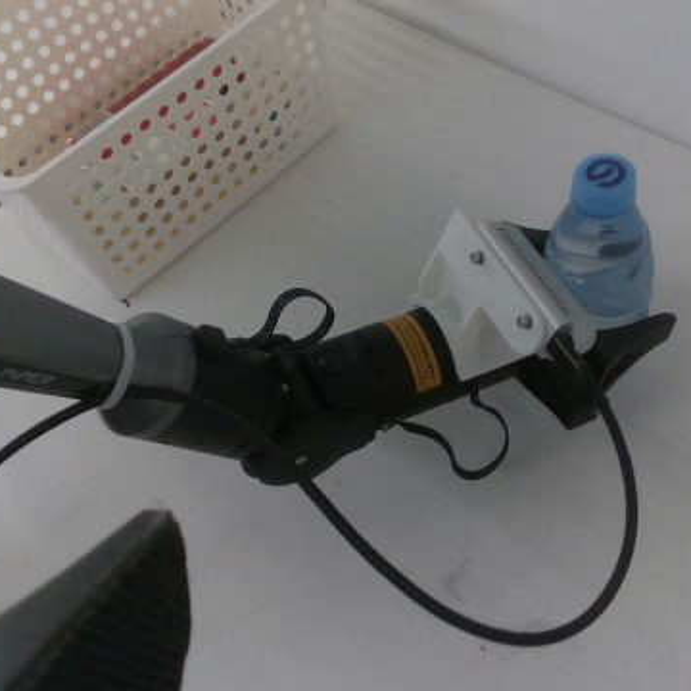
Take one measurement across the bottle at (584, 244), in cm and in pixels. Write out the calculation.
Physical size ≈ 5.4 cm
Edges: (544, 253), (647, 231)
Size in pixels = √((647 − 544)² + (253 − 231)²) = 105 px
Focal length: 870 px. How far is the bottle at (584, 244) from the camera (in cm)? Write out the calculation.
Depth = focal length × physical size ÷ size in pixels = 870 × 5.4 ÷ 105 = 44.7 cm
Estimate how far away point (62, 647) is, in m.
0.08
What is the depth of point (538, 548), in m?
0.50
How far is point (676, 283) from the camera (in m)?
0.59
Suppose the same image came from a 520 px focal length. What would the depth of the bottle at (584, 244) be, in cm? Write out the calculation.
Depth = focal length × physical size ÷ size in pixels = 520 × 5.4 ÷ 105 = 26.7 cm
